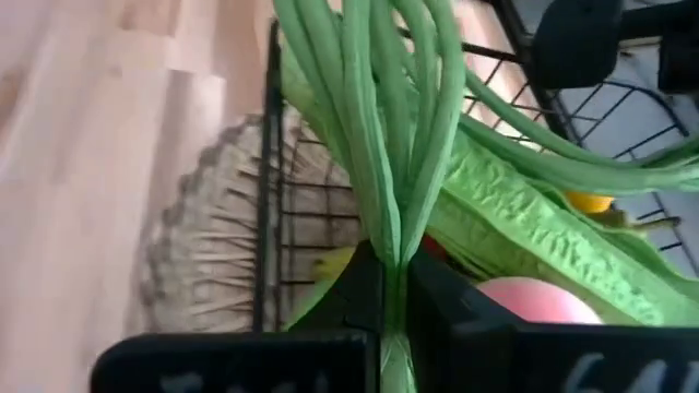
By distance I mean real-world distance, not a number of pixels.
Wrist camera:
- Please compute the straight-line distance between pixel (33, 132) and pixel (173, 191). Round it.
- Around 10 centimeters.
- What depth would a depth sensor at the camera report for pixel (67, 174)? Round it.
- Around 23 centimeters.
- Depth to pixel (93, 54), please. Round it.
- Around 27 centimeters.
